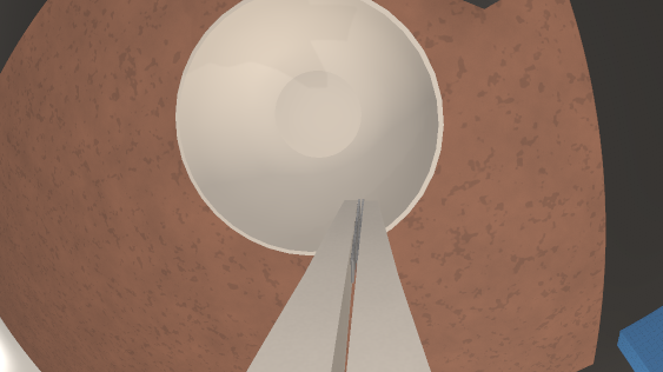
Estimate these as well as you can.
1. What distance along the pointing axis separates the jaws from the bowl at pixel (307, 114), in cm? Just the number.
13.2
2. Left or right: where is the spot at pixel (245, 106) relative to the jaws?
left
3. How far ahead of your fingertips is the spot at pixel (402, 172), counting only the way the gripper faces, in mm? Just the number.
98
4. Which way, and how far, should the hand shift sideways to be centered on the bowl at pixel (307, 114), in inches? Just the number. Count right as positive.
-1.8
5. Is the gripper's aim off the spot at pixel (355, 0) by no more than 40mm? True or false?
false
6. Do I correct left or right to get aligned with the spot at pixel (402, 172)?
right
